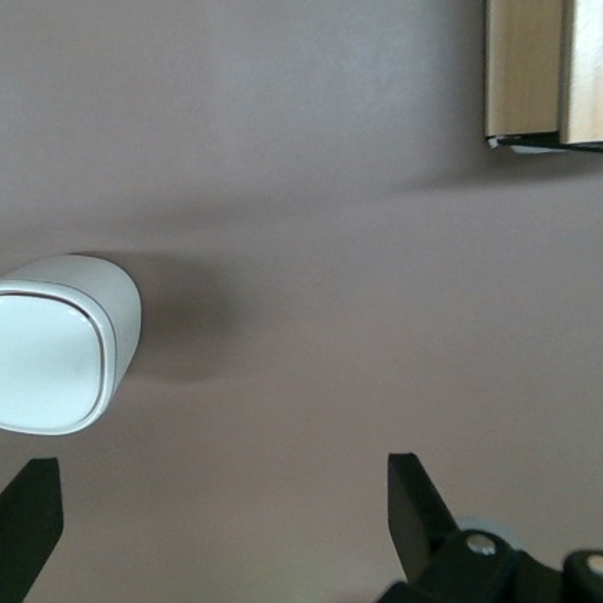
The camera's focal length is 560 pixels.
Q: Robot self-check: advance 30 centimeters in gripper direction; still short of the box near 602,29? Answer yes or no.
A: No
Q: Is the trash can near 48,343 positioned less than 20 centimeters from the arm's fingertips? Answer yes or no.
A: No
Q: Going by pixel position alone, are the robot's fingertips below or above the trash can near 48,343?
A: Below
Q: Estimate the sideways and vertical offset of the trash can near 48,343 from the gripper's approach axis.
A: Left 16.4 centimeters and down 4.9 centimeters
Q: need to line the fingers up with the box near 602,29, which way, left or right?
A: Right
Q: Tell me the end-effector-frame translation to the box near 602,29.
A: Right 23.1 centimeters, up 17.7 centimeters and forward 23.2 centimeters
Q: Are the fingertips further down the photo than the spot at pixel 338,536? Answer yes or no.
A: No
